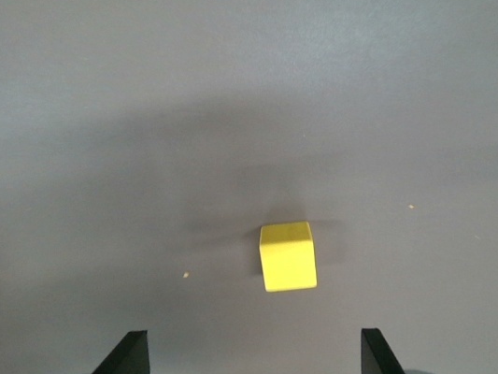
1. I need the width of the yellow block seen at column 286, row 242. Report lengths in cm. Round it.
Best guess: 5 cm.
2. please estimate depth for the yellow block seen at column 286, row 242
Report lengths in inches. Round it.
13 in from the camera.
